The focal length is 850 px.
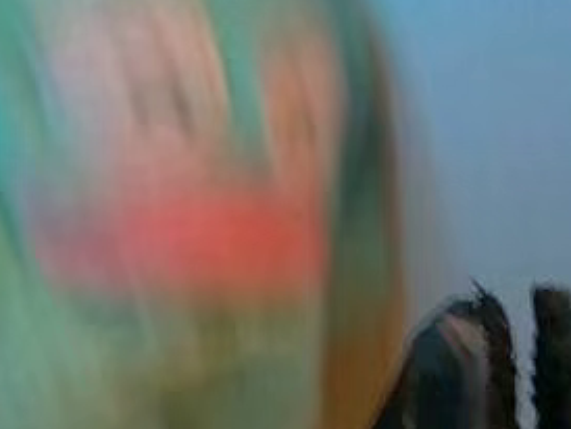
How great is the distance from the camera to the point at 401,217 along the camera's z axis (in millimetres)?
143

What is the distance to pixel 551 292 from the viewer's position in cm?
10.3

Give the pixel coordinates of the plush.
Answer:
[157, 173]

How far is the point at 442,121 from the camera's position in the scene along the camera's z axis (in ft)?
0.46

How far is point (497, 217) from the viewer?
0.14 meters

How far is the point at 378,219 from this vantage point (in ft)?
0.47

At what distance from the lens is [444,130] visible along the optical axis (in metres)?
0.14

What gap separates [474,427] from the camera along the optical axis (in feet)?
0.26

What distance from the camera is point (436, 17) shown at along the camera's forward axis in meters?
0.14
